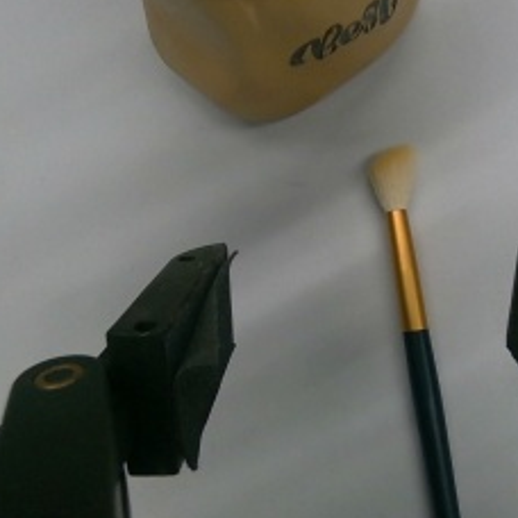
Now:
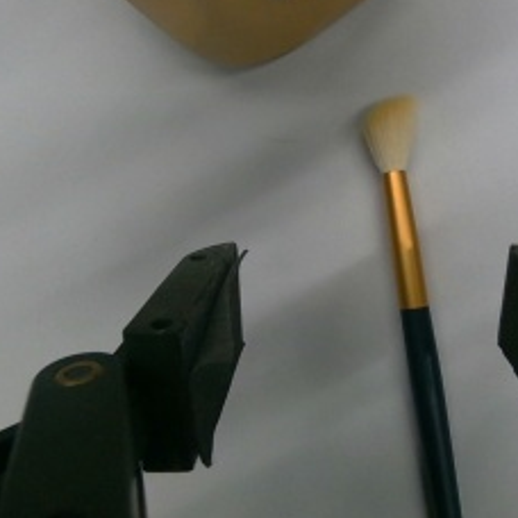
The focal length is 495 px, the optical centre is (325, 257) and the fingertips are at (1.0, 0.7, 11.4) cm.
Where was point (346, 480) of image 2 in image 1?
[347, 488]
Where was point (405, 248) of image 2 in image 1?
[407, 278]
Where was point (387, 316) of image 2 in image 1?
[390, 338]
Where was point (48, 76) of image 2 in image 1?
[95, 129]
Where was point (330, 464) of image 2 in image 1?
[332, 473]
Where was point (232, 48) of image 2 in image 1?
[256, 106]
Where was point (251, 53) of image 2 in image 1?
[271, 109]
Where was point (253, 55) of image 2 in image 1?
[273, 111]
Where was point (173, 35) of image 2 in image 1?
[206, 94]
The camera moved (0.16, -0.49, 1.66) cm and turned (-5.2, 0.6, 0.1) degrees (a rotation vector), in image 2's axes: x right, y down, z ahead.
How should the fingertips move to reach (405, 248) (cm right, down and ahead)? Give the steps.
Same point in image 1: (407, 278)
Lens distortion: small
With the camera's turn undone = (407, 278) rotated by (5.2, -0.6, -0.1) degrees = (402, 233)
Disparity in y = 233 − 248 = -15 px
Pixels from centre = 233 − 257 = -24 px
Depth = (focal length × move down − pixels from centre × move ahead) ÷ disparity = (495 × (-0.49) − (-24) × 1.66) ÷ (-15) = (-242.55 − (-39.84)) ÷ (-15) = -202.71 ÷ (-15) = 13.5 cm
Right of the camera = (x − centre x) × depth ÷ focal length = (405 − 325) × 13.5 ÷ 495 = 2.2 cm
Down from the camera = (y − centre y) × depth ÷ focal length = (248 − 257) × 13.5 ÷ 495 = -0.2 cm
From the fingertips = (right, down, depth) − fingertips = (2.2, -0.2, 13.5) − (1.0, 0.7, 11.4) = (1.2, -0.9, 2.1) cm
Between the fingers? no
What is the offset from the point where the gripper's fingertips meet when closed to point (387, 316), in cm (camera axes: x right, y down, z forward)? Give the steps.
Same point in image 1: (390, 338)
Lens distortion: small
With the camera's turn undone = (390, 338) rotated by (5.2, -0.6, -0.1) degrees = (384, 292)
Disparity in y = 292 − 316 = -24 px
Pixels from centre = 292 − 257 = 35 px
Depth = (focal length × move down − pixels from centre × move ahead) ÷ disparity = (495 × (-0.49) − 35 × 1.66) ÷ (-24) = (-242.55 − 58.1) ÷ (-24) = -300.65 ÷ (-24) = 12.5 cm
Right of the camera = (x − centre x) × depth ÷ focal length = (387 − 325) × 12.5 ÷ 495 = 1.6 cm
Down from the camera = (y − centre y) × depth ÷ focal length = (316 − 257) × 12.5 ÷ 495 = 1.5 cm
From the fingertips = (right, down, depth) − fingertips = (1.6, 1.5, 12.5) − (1.0, 0.7, 11.4) = (0.6, 0.8, 1.1) cm
Between the fingers? maybe
